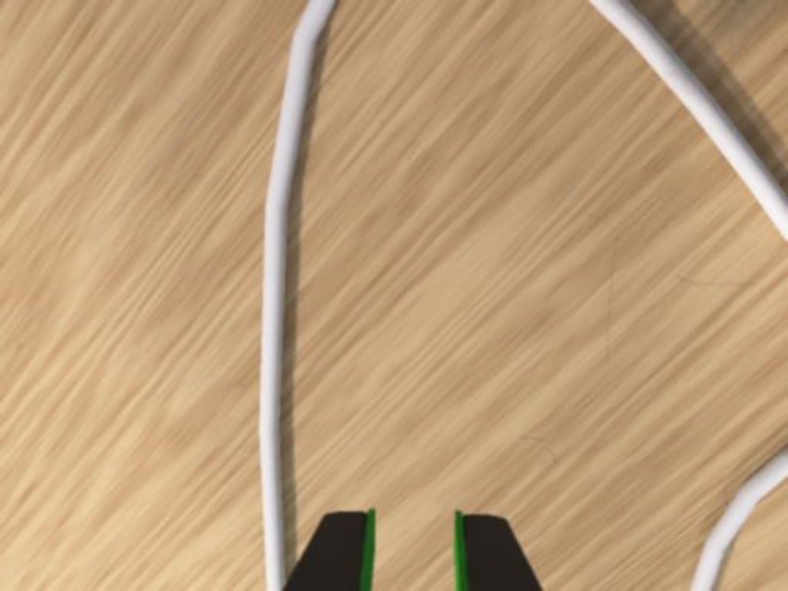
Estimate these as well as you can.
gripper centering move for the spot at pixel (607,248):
0.038 meters to the right, then 0.028 meters up
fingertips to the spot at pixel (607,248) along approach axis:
0.054 meters
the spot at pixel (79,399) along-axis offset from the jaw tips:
0.057 meters
